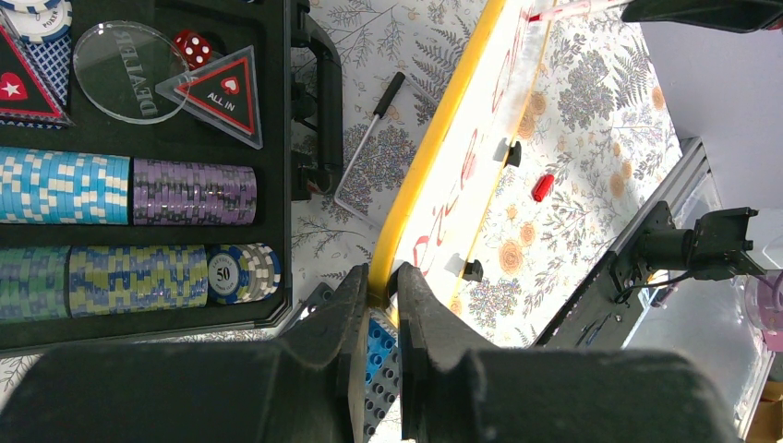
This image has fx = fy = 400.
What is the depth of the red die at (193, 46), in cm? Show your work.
Real span ≈ 2.4 cm
Endpoints: (183, 30), (204, 63)
Span in pixels = √((204 − 183)² + (63 − 30)²) = 39 px
Depth = focal length × real span / span in pixels = 400 × 2.4 / 39 = 24.6 cm
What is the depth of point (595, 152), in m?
0.58
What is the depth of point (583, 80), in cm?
56.9
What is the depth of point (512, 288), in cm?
47.3
